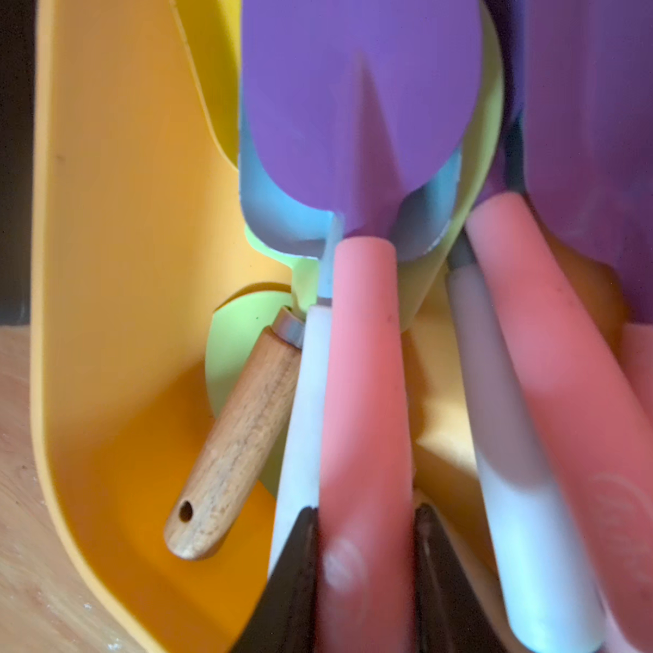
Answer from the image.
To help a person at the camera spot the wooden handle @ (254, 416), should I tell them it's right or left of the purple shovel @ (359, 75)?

Left

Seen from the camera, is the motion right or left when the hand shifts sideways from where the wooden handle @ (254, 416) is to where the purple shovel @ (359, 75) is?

Right

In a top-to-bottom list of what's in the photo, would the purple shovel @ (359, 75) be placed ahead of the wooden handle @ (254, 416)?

Yes

